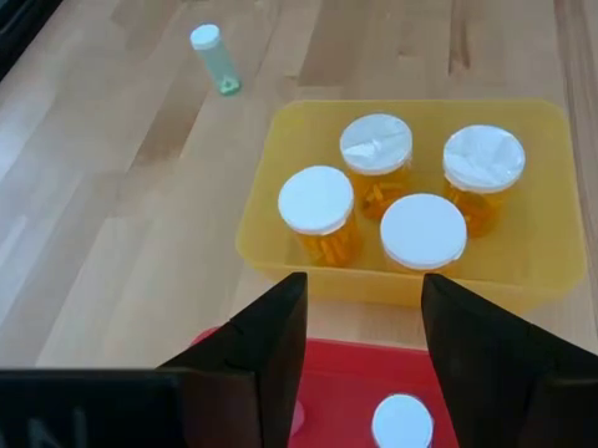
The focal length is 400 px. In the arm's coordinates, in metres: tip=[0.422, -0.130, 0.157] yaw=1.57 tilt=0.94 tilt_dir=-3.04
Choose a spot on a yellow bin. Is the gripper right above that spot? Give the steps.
Yellow bin: at (548, 268)
Spot straight below the gripper: (380, 405)
Error right in the picture ≈ 0.107 m
Error up in the picture ≈ 0.070 m
Picture right, in the arm's axes = (cos(yaw), sin(yaw)) = (cos(1.57), sin(1.57)) = (0.001, 1.000)
Picture up, in the arm's axes = (-sin(yaw), cos(yaw)) = (-1.000, 0.001)
Move = error right × picture right + error up × picture up = 0.107 × (0.001, 1.000) + 0.070 × (-1.000, 0.001) = (-0.070, 0.107) m
Goal = tip + move = (0.422, -0.130) + (-0.070, 0.107) = (0.352, -0.023) m
Length of the move = √((-0.070)² + 0.107²) = 0.128 m
Lined up (within 0.02 m)? 0.128 ≥ 0.02, so no
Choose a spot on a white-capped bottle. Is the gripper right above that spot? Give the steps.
White-capped bottle: at (401, 421)
Spot straight below the gripper: (380, 405)
Error right in the picture ≈ 0.010 m
Error up in the picture ≈ -0.017 m
Picture right, in the arm's axes = (cos(yaw), sin(yaw)) = (cos(1.57), sin(1.57)) = (0.001, 1.000)
Picture up, in the arm's axes = (-sin(yaw), cos(yaw)) = (-1.000, 0.001)
Move = error right × picture right + error up × picture up = 0.010 × (0.001, 1.000) + (-0.017) × (-1.000, 0.001) = (0.017, 0.010) m
Goal = tip + move = (0.422, -0.130) + (0.017, 0.010) = (0.439, -0.120) m
Length of the move = √(0.017² + 0.010²) = 0.01972 m
Lined up (within 0.02 m)? 0.01972 < 0.02, so yes
